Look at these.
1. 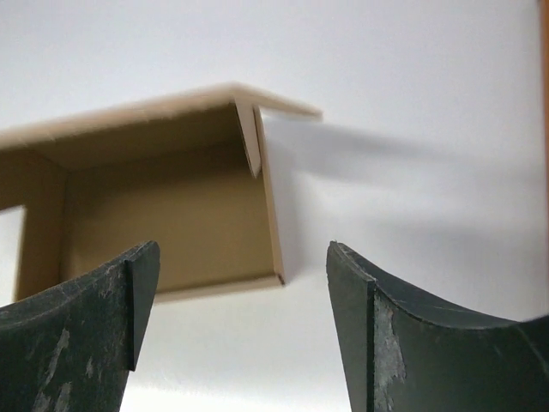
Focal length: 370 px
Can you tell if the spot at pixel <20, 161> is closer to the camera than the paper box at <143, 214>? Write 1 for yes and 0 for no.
1
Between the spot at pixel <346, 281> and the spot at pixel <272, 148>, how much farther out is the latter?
The gap is 32.8 cm.
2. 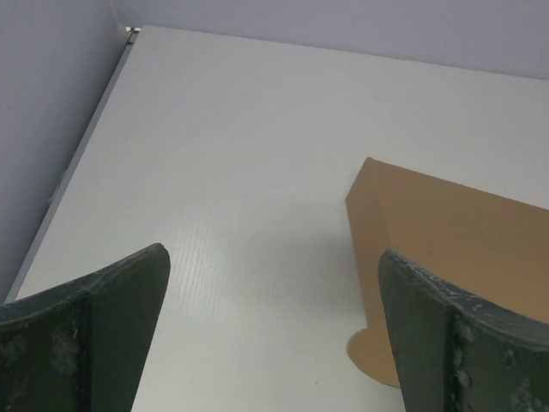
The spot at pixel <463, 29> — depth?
55.2 cm from the camera.
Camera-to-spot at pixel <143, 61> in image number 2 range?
About 58.9 cm.
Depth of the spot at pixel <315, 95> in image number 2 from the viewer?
About 56.1 cm.
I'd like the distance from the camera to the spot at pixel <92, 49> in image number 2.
It's 58.0 cm away.
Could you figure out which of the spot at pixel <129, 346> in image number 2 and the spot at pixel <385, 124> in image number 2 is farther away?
Farther: the spot at pixel <385, 124> in image number 2
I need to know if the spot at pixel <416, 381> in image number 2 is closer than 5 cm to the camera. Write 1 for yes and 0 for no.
0
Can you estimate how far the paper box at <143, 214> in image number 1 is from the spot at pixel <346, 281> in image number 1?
My estimate is 35.6 cm.
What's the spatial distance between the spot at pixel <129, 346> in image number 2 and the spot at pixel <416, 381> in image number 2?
It comes to 8.6 cm.
